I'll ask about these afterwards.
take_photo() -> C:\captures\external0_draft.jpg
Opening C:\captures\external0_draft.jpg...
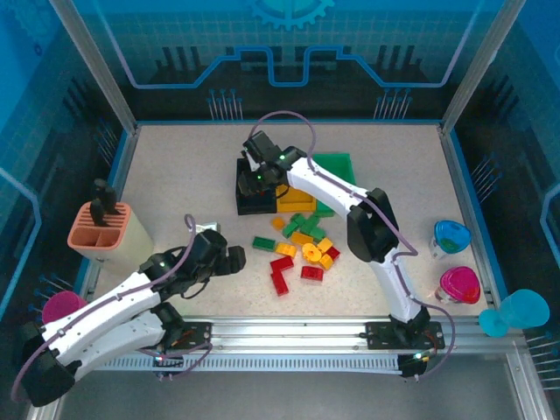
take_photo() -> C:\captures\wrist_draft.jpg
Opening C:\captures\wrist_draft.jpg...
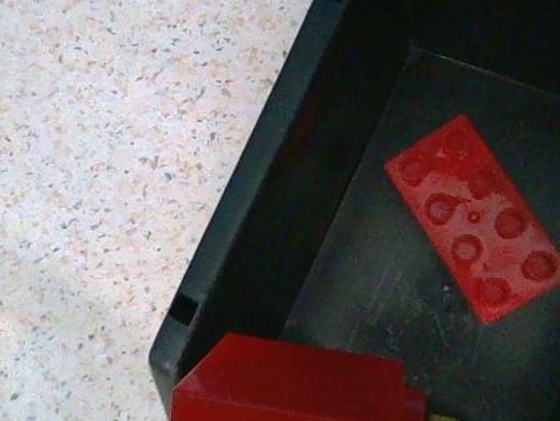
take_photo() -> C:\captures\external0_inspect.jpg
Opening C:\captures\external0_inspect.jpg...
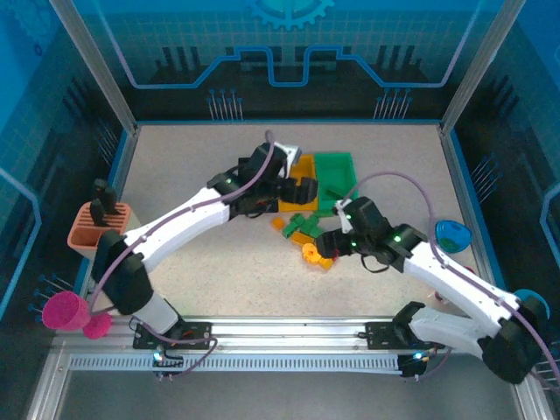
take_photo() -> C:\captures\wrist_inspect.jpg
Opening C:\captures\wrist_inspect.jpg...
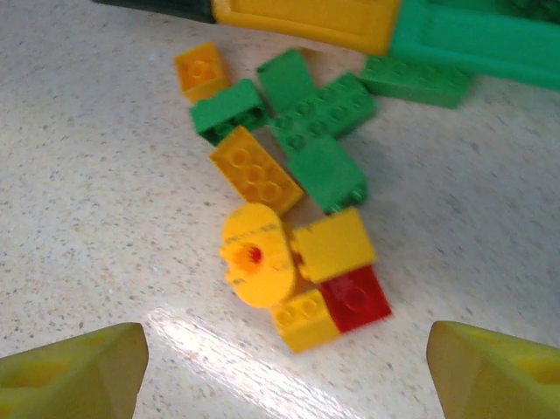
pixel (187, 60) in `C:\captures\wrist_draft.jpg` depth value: 23.7 cm
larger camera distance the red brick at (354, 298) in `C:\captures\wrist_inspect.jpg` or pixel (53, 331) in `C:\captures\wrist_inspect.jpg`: Pixel (53, 331) in `C:\captures\wrist_inspect.jpg`
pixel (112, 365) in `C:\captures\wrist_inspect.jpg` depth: 7.6 cm
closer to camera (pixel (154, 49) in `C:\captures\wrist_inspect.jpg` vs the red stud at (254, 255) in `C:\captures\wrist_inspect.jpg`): The red stud at (254, 255) in `C:\captures\wrist_inspect.jpg`
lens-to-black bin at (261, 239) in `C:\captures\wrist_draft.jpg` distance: 14.7 cm
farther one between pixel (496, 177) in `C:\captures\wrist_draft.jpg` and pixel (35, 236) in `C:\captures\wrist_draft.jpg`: Pixel (35, 236) in `C:\captures\wrist_draft.jpg`
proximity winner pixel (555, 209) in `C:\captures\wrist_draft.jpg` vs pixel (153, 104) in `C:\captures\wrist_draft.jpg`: Pixel (555, 209) in `C:\captures\wrist_draft.jpg`
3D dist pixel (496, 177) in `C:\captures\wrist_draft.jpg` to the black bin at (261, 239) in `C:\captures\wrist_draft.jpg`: 8.2 cm
